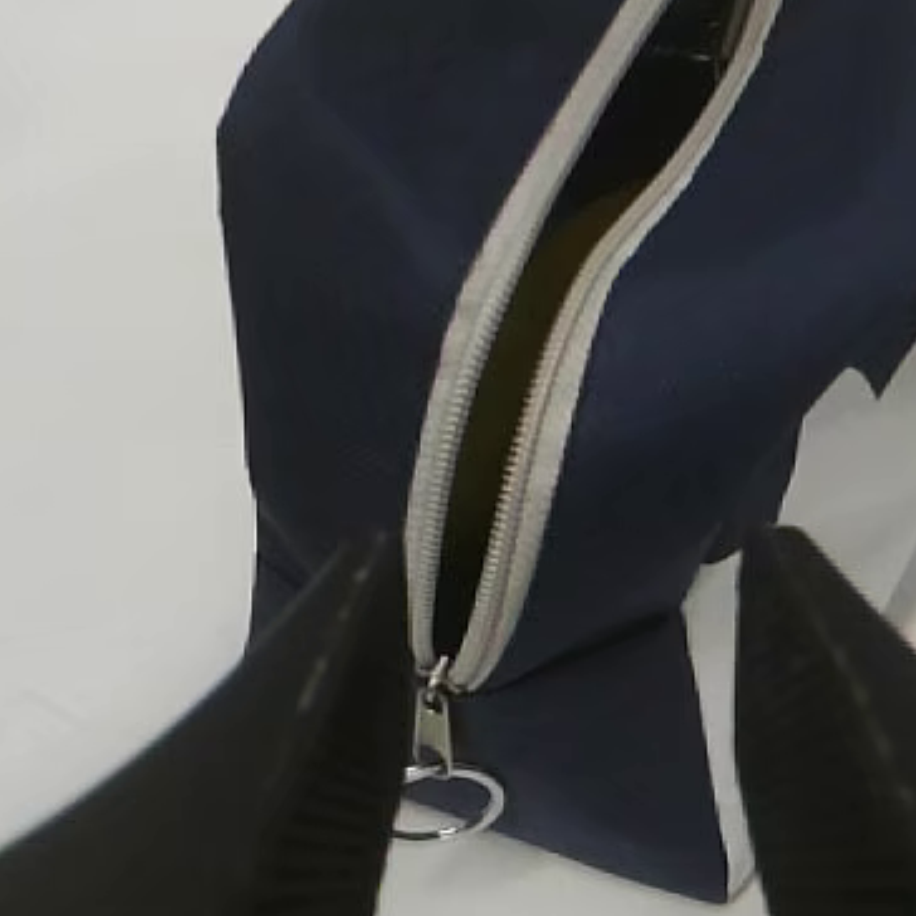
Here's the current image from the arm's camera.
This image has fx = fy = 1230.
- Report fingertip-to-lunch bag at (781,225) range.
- 0.105 m
